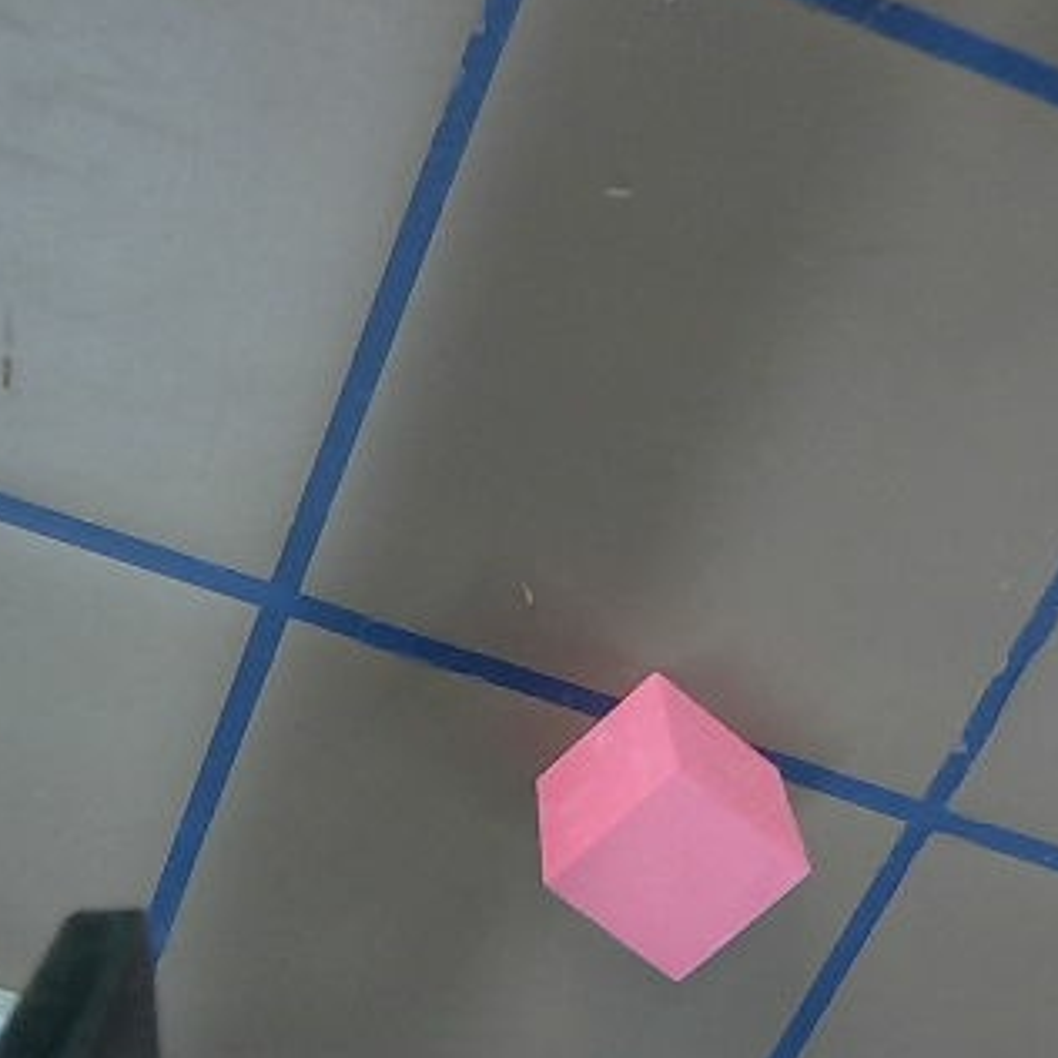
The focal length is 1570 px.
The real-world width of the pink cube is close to 7.9 cm.
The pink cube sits 48.0 cm from the camera.
